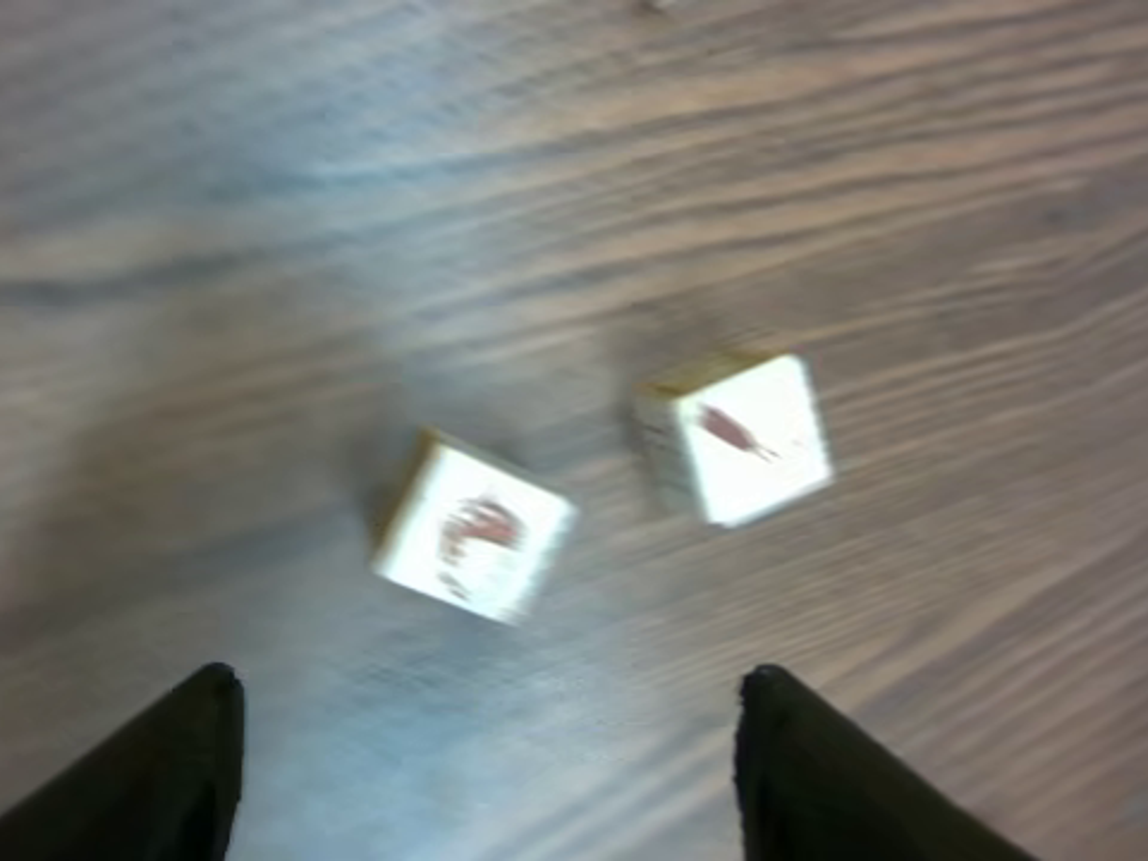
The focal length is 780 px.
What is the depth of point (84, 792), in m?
0.064
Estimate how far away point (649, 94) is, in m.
0.183
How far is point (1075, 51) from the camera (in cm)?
20.8
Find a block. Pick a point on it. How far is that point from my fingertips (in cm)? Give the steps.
Where the fingertips would meet: at (473, 707), depth ≈ 9.5 cm
Block: at (474, 529), depth ≈ 15.7 cm
Forward = object depth − fingertip depth = 15.7 − 9.5 = 6.2 cm
Right of the fingertips ≈ 0.0 cm
Down from the fingertips ≈ -1.4 cm
Straight-line distance = √(forward² + right² + down²) = √(6.2² + 0.0² + (-1.4)²) = 6.4 cm
